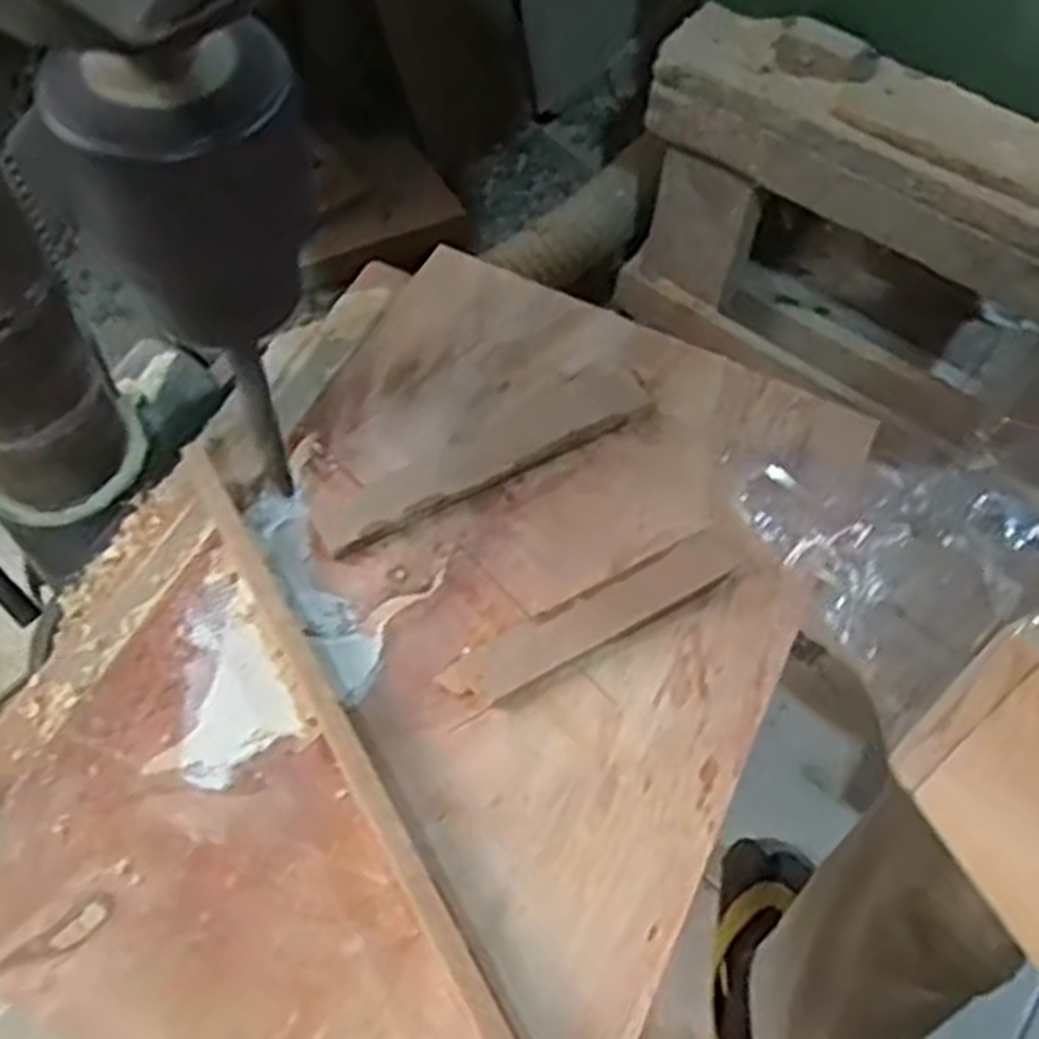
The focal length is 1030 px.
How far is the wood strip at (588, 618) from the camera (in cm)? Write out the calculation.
Edge pixels: (448, 692), (732, 542)
Real span ~ 13.6 cm
Span in the image = sqrt((732 - 448)**2 + (692 - 542)**2) = 321 px
Depth = focal length * real span / span in the image = 1030 * 13.6 / 321 = 43.6 cm
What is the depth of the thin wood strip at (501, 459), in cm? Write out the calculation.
Edge pixels: (315, 530), (638, 379)
Real span ~ 16.5 cm
Span in the image = sqrt((638 - 315)**2 + (530 - 379)**2) = 357 px
Depth = focal length * real span / span in the image = 1030 * 16.5 / 357 = 47.6 cm
